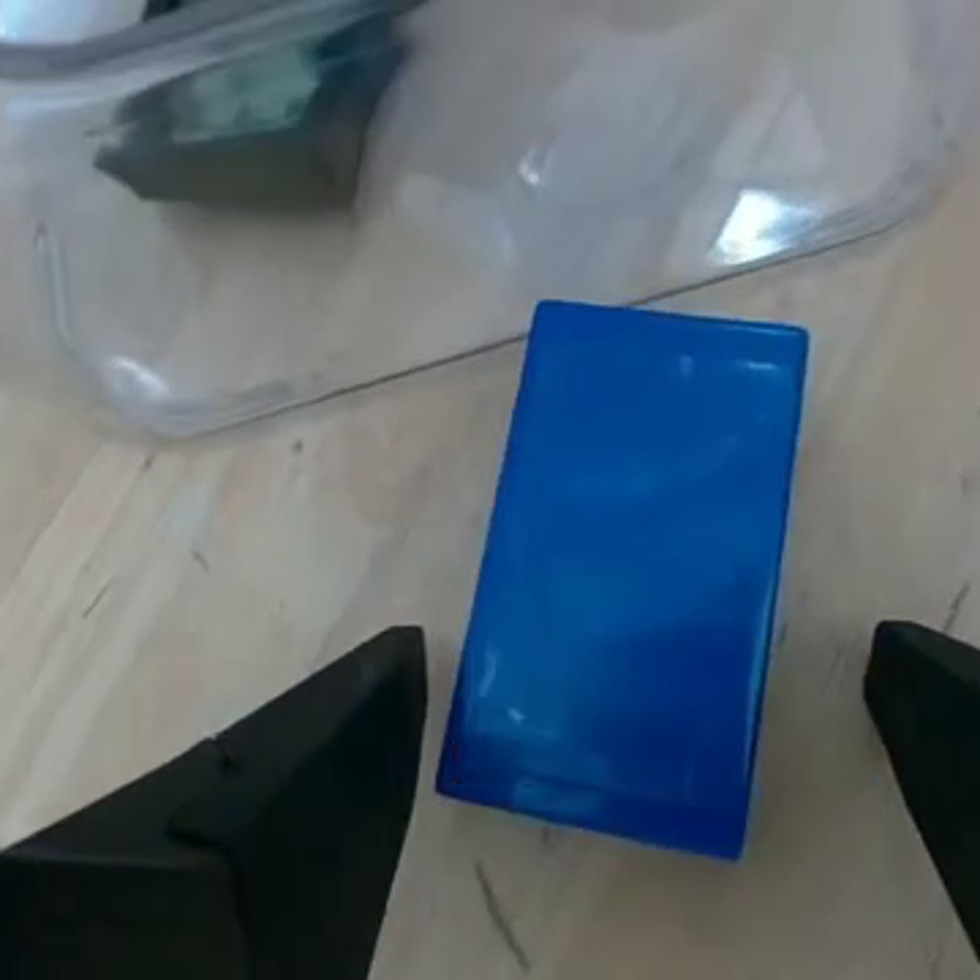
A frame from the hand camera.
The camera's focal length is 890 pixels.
Looking at the wrist camera feed, what's the up/down separation between the blue block at column 627, row 570 and the gripper's pointing line?
Roughly 12 mm up.
For the blue block at column 627, row 570, what's the left/right correction for the gripper?
Approximately 3 mm left.
